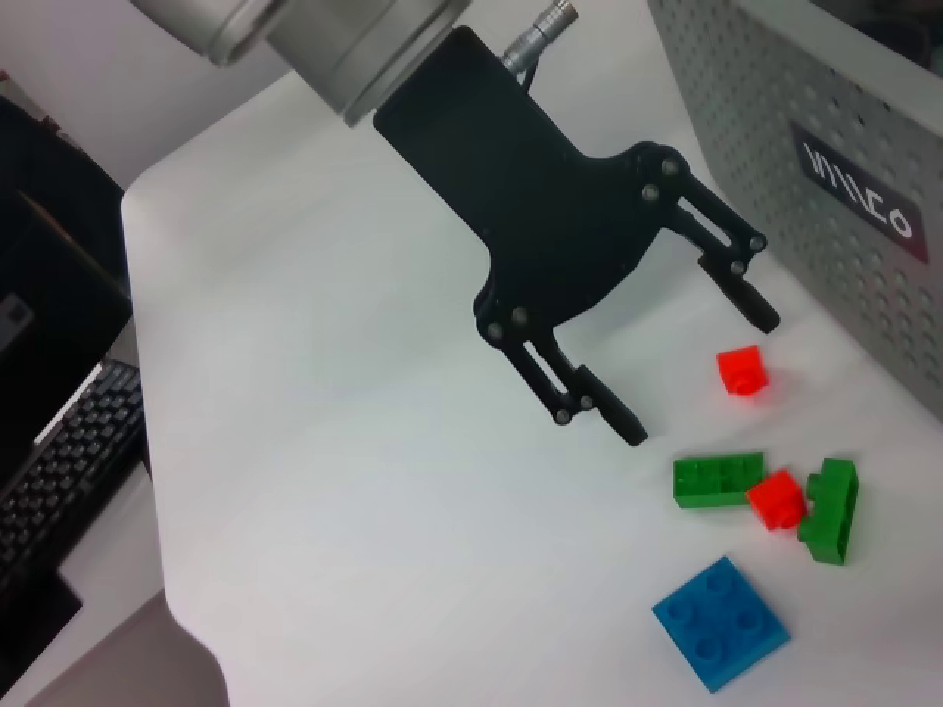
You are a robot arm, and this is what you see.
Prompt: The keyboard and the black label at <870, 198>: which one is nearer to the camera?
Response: The black label

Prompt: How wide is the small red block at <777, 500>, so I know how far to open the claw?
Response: Approx. 0.016 meters

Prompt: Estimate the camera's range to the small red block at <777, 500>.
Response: Approx. 0.297 meters

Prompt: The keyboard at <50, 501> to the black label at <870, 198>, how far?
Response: Approx. 0.741 meters

